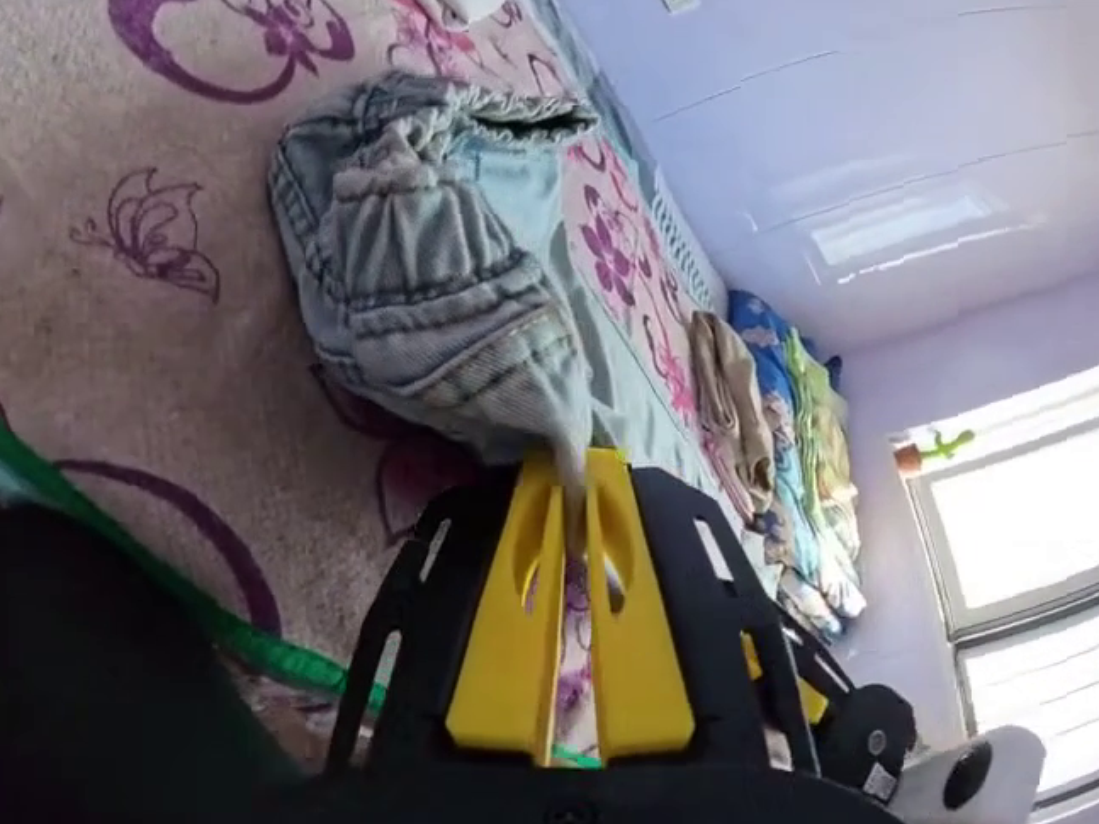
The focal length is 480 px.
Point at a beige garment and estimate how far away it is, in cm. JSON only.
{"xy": [727, 389], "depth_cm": 148.3}
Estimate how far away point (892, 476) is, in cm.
241.4
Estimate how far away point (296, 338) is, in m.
0.286
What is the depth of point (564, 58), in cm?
133.4
